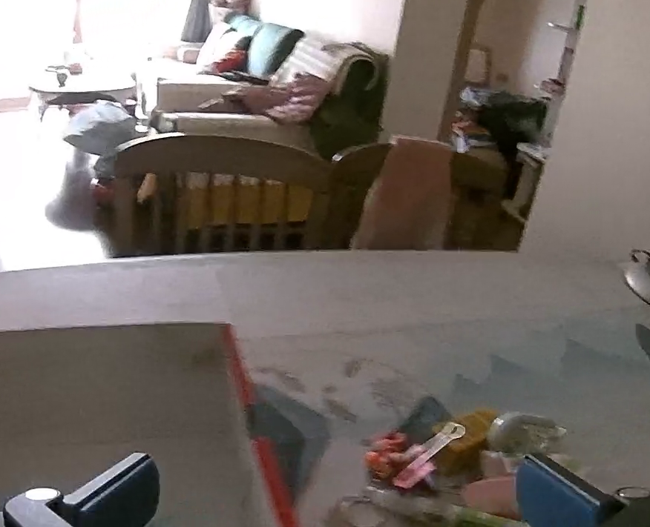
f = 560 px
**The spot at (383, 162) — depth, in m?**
Approximately 1.248 metres.

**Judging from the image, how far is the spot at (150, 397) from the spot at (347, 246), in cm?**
Approximately 92.8 centimetres.

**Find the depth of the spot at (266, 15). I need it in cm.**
Approximately 404.3 centimetres.

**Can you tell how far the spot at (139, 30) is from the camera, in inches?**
Approximately 175.4 inches.

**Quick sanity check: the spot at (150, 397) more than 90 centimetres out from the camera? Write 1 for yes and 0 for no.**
0

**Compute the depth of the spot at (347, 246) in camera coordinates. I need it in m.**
Approximately 1.297 metres.

